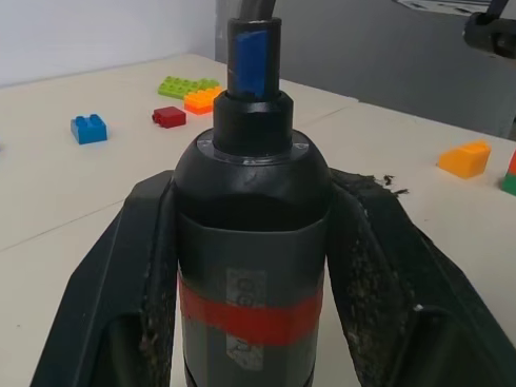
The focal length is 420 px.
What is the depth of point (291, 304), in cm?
8.4
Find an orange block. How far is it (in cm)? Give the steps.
Pixel: (464, 161)
Opposite edges: (460, 146), (471, 177)
Size in pixels = √((471 - 460)² + (177 - 146)²) = 33 px
Actual size ≈ 3.3 cm
Depth = focal length · actual size / size in pixels = 420 · 3.3 / 33 = 42.0 cm
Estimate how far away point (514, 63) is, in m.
0.10
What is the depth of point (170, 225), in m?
0.08
